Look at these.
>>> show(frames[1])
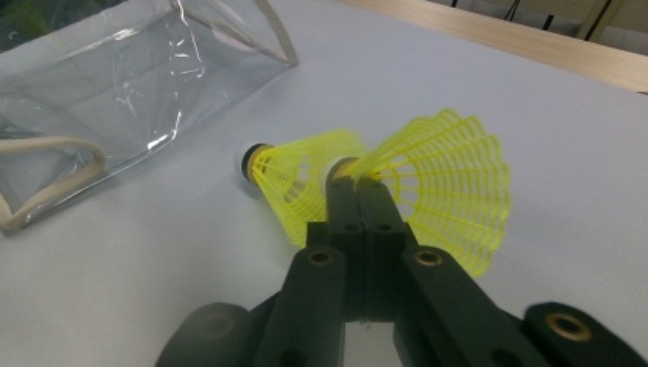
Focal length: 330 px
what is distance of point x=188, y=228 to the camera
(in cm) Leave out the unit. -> 19.9
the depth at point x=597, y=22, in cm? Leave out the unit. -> 112.2
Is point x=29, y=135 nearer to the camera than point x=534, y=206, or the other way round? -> point x=534, y=206
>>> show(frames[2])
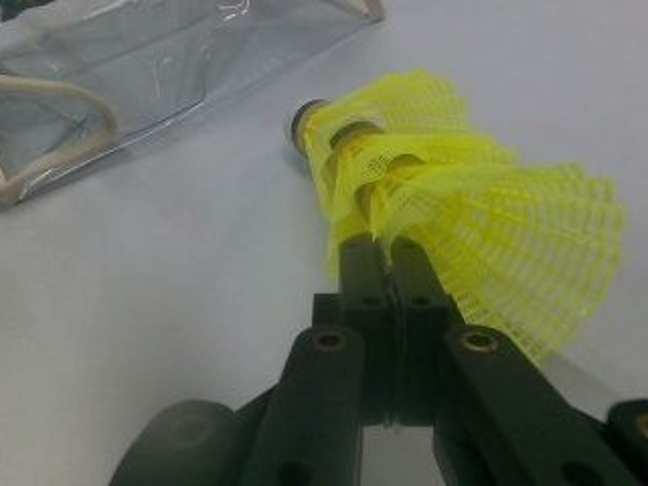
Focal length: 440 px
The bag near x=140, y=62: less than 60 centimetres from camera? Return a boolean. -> true
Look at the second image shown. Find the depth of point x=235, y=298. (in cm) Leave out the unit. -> 16.4
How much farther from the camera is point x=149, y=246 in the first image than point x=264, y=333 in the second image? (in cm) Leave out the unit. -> 3.9
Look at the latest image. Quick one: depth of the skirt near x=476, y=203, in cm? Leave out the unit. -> 14.9
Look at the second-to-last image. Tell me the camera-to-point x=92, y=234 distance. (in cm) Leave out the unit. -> 20.0
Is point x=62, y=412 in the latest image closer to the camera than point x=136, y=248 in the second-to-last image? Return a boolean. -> true
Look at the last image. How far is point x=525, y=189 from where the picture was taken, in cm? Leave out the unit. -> 14.0
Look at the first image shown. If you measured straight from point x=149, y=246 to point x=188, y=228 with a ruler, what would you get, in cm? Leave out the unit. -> 2.4
